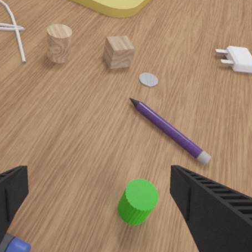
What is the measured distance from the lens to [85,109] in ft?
0.821

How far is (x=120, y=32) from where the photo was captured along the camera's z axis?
349 mm

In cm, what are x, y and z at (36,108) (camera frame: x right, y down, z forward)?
(-8.4, -1.6, 23.8)

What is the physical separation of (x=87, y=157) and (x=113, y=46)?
0.425 ft

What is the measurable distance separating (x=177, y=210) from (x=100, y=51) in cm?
20.2

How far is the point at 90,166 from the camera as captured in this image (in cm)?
21.3

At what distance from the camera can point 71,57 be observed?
0.967 ft

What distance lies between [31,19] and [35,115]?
162 millimetres

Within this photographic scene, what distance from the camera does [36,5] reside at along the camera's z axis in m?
0.349

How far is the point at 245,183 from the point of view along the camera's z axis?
0.774ft

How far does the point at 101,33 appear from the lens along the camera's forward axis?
33.9 centimetres

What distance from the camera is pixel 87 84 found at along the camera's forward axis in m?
0.273

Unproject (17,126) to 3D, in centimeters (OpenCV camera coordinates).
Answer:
(-9.5, 0.0, 22.1)

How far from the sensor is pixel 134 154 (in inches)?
9.04

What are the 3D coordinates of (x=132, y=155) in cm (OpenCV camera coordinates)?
(0.5, 2.5, 22.9)
